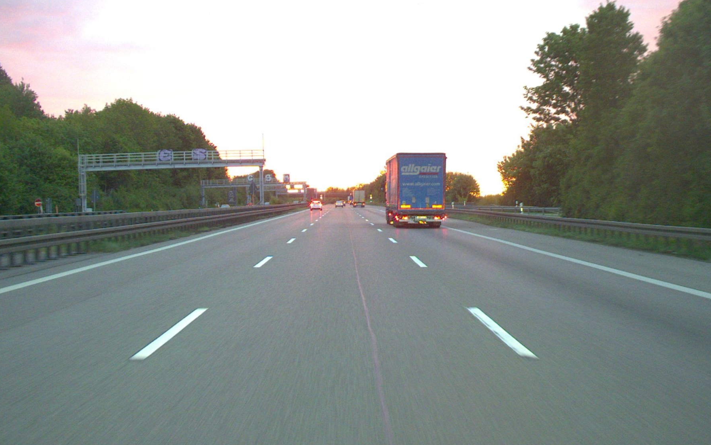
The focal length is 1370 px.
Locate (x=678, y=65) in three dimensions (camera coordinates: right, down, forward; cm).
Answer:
(1239, -596, 5229)

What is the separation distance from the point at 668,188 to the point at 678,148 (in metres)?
2.42

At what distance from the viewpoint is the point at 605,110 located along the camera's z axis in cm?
7163

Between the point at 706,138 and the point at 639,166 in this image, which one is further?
the point at 639,166

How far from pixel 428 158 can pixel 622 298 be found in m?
50.2

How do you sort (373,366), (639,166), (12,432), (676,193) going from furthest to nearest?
1. (639,166)
2. (676,193)
3. (373,366)
4. (12,432)

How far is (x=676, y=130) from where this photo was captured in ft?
178

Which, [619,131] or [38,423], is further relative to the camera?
[619,131]

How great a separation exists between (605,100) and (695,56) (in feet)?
64.0

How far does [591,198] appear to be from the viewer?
74.5 meters

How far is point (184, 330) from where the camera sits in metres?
16.7

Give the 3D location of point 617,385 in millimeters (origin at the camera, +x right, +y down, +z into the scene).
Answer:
(2219, 1364, 11558)

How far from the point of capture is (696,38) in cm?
5132

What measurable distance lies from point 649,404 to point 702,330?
19.9ft

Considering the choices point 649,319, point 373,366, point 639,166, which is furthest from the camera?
point 639,166

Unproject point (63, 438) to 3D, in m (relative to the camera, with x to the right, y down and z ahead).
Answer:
(-1.94, 1.43, 9.12)

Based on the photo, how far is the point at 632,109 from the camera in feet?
228

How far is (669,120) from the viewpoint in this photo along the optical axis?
53.8 metres

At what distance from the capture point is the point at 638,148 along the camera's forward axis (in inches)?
2562

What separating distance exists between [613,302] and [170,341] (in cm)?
809

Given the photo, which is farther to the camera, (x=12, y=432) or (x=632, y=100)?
(x=632, y=100)

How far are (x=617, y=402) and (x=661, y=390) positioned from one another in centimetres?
79

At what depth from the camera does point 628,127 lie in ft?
224
